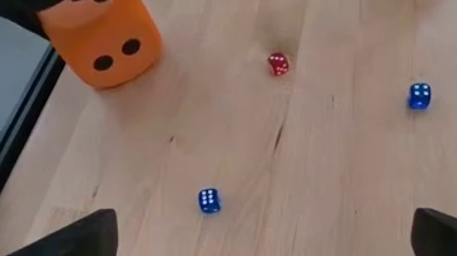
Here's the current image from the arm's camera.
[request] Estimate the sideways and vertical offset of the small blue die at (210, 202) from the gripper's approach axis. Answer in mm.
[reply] left by 26, down by 77
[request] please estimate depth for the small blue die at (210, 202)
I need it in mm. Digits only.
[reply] 292
